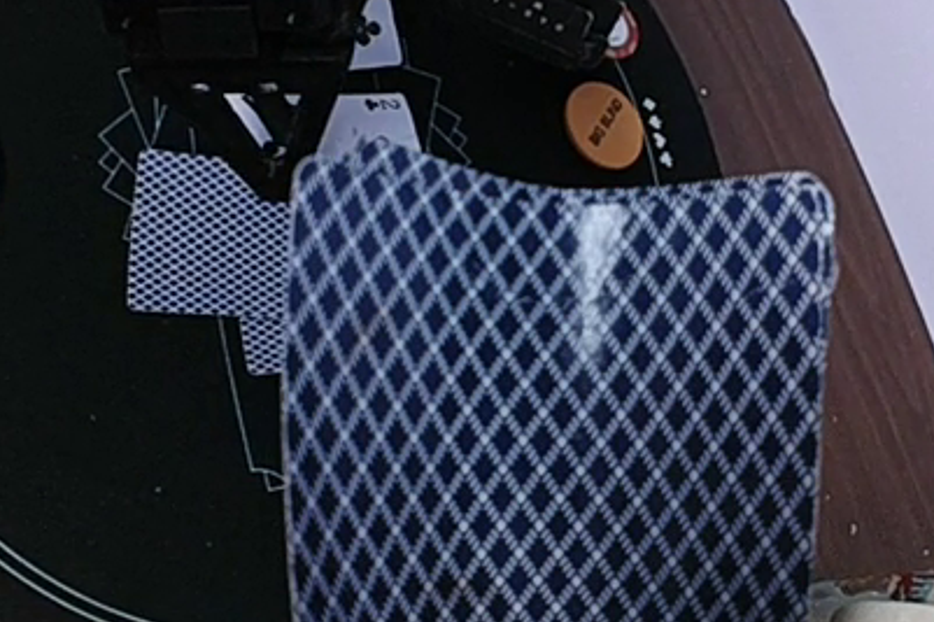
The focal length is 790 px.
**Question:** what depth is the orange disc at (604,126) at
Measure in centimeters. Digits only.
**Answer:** 40

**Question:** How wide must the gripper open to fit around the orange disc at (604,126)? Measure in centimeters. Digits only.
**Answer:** 5

